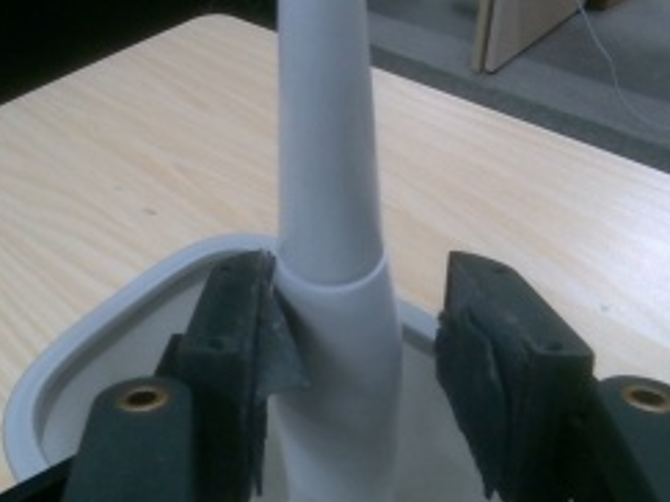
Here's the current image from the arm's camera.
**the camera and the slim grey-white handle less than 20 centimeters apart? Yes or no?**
Yes

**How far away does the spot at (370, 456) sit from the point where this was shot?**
Approx. 10.2 centimeters

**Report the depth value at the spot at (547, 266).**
Approx. 30.2 centimeters

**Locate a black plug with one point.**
The camera can't see the black plug from here.

